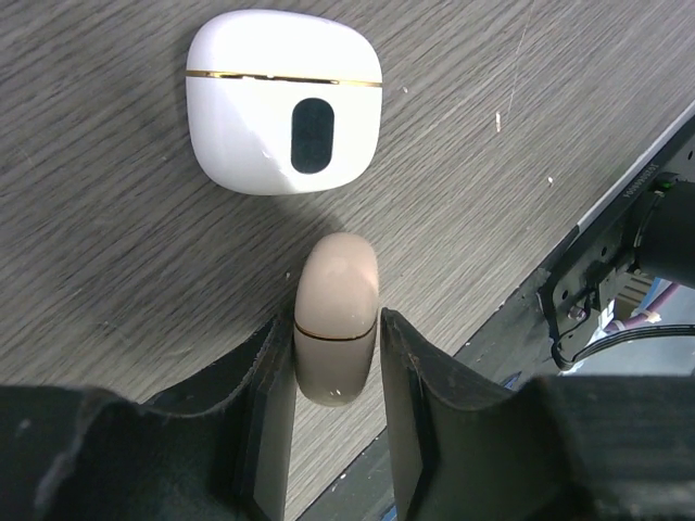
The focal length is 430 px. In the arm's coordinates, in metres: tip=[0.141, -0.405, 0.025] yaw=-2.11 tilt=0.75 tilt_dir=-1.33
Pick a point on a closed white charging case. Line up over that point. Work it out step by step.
Closed white charging case: at (283, 102)
Where the gripper would land: (320, 301)
Offset right in the image ~ -0.025 m
Offset up in the image ~ 0.070 m
Image right, in the arm's axes = (cos(yaw), sin(yaw)) = (cos(-2.11), sin(-2.11)) = (-0.513, -0.858)
Image up, in the arm's axes = (-sin(yaw), cos(yaw)) = (0.858, -0.513)
Move = offset right * image right + offset up * image up = -0.025 * (-0.513, -0.858) + 0.070 * (0.858, -0.513) = (0.073, -0.014) m
New position = tip + move = (0.141, -0.405) + (0.073, -0.014) = (0.214, -0.419) m
Length of the move = sqrt(0.073**2 + (-0.014)**2) = 0.074 m
Lined up already (within 0.02 m)? 0.074 >= 0.02, so no
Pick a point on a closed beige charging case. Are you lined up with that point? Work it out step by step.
Closed beige charging case: at (336, 326)
Where the gripper would land: (320, 301)
Offset right in the image ~ -0.020 m (as if seen from straight overhead; perspective puts the point's pixel right of the landing spot)
Offset up in the image ~ 0.015 m (as if seen from straight overhead; perspective puts the point's pixel below the landing spot)
Image right, in the arm's axes = (cos(yaw), sin(yaw)) = (cos(-2.11), sin(-2.11)) = (-0.513, -0.858)
Image up, in the arm's axes = (-sin(yaw), cos(yaw)) = (0.858, -0.513)
Move = offset right * image right + offset up * image up = -0.020 * (-0.513, -0.858) + 0.015 * (0.858, -0.513) = (0.023, 0.009) m
New position = tip + move = (0.141, -0.405) + (0.023, 0.009) = (0.164, -0.396) m
Length of the move = sqrt(0.023**2 + 0.009**2) = 0.025 m
Lined up (within 0.02 m)? 0.025 >= 0.02, so no
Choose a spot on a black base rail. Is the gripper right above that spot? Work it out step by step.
Black base rail: at (630, 206)
Where the gripper would land: (320, 301)
Offset right in the image ~ 0.211 m
Offset up in the image ~ 0.009 m
Image right, in the arm's axes = (cos(yaw), sin(yaw)) = (cos(-2.11), sin(-2.11)) = (-0.513, -0.858)
Image up, in the arm's axes = (-sin(yaw), cos(yaw)) = (0.858, -0.513)
Move = offset right * image right + offset up * image up = 0.211 * (-0.513, -0.858) + 0.009 * (0.858, -0.513) = (-0.101, -0.186) m
New position = tip + move = (0.141, -0.405) + (-0.101, -0.186) = (0.040, -0.591) m
Length of the move = sqrt((-0.101)**2 + (-0.186)**2) = 0.212 m
Lined up (within 0.02 m)? 0.212 >= 0.02, so no
